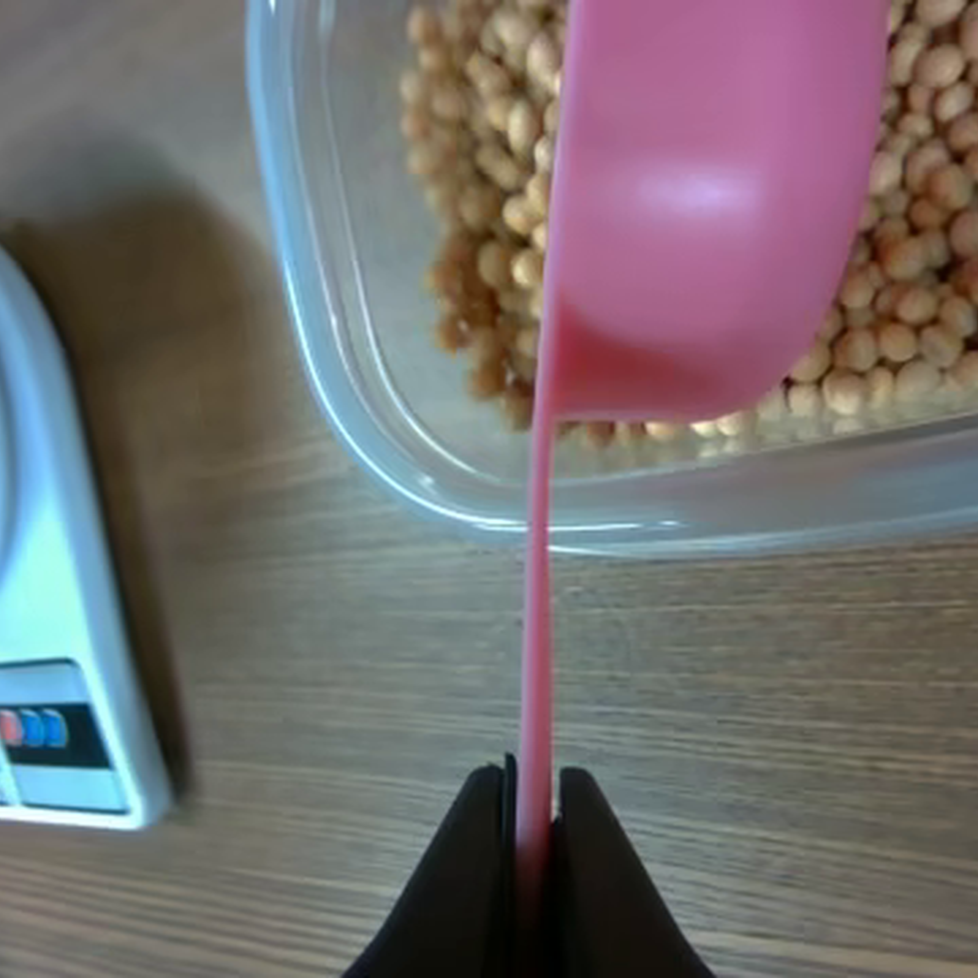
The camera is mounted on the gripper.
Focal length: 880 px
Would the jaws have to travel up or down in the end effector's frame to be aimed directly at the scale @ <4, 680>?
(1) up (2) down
(2) down
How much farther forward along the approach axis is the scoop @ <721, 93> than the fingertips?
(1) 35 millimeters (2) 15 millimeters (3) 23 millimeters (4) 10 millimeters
(1) 35 millimeters
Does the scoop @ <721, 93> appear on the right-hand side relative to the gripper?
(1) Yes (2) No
(1) Yes
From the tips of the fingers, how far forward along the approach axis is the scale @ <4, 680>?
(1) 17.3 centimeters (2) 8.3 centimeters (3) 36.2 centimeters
(1) 17.3 centimeters
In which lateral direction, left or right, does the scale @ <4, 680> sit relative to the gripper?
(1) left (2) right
(1) left
